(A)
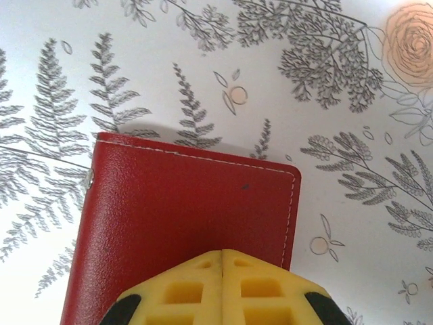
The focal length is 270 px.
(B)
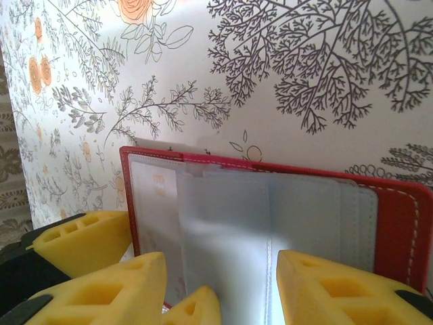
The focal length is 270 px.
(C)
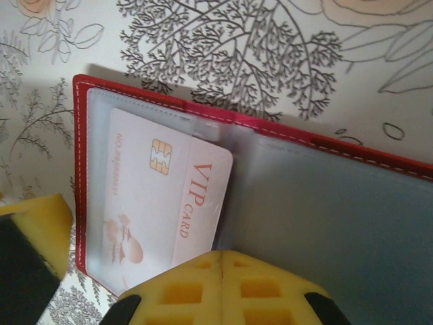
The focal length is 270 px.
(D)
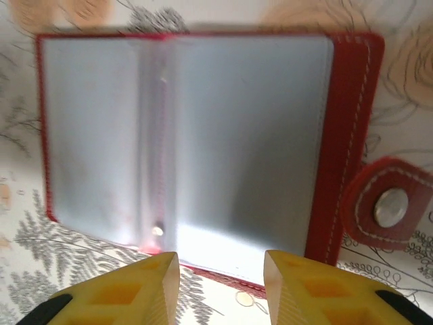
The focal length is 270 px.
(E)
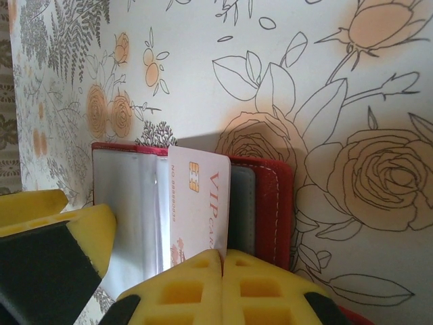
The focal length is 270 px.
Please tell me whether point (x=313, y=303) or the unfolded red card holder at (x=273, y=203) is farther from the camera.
The unfolded red card holder at (x=273, y=203).
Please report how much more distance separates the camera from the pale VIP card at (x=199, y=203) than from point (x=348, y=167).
2.5 centimetres.
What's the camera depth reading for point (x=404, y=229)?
6.3 centimetres.
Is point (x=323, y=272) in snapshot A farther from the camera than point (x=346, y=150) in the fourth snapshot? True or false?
True.
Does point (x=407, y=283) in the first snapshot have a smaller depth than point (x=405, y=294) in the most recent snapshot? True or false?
False.
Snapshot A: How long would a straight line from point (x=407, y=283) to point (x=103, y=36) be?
16.9 centimetres.
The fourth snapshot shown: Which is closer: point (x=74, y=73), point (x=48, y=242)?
Point (x=74, y=73).
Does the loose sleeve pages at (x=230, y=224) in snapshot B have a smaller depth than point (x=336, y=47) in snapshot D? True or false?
False.
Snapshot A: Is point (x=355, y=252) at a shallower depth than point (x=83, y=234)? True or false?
False.
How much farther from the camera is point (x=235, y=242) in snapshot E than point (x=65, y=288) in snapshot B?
2.9 centimetres.
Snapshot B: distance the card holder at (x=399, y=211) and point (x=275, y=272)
5.1 centimetres.
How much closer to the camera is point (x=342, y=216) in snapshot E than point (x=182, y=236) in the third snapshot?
3.0 centimetres.
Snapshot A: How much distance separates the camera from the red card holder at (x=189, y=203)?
9.9 centimetres.
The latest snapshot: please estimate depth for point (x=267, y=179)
8.5 centimetres.
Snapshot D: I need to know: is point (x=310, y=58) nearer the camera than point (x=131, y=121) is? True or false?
True.
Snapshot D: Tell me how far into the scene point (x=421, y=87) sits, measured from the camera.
8.0 centimetres.
